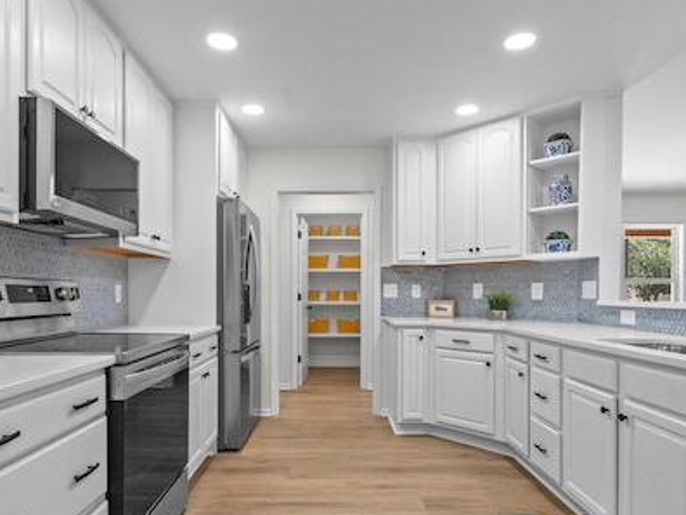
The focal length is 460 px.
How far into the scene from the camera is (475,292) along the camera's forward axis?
13.1 feet

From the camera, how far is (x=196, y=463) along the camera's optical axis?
2509 millimetres

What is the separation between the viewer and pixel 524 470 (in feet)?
9.14

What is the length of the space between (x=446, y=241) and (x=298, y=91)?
1.66 m

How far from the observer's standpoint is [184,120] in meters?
3.23

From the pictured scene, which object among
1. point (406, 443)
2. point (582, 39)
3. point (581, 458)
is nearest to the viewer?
point (581, 458)

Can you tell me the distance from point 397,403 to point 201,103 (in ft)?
8.54

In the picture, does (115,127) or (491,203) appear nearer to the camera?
(115,127)

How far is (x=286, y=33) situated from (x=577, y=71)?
1725mm

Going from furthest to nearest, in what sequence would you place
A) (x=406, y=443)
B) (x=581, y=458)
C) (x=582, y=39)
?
(x=406, y=443) → (x=582, y=39) → (x=581, y=458)

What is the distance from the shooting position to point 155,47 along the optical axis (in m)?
2.54

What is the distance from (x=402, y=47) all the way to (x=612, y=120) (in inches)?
60.9

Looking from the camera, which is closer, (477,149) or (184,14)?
(184,14)

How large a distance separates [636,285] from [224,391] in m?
2.65

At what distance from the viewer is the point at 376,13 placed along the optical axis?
2.25m

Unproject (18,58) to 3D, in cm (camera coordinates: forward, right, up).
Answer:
(165, -113, 68)

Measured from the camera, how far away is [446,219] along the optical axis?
3861 mm

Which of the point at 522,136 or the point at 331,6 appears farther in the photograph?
the point at 522,136

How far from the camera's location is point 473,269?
13.3 feet

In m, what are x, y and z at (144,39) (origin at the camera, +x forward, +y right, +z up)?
(2.47, -1.03, 1.11)

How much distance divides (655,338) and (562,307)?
3.87ft

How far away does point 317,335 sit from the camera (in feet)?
20.9

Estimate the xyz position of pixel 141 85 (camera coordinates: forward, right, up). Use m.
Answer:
(2.68, -1.14, 0.96)
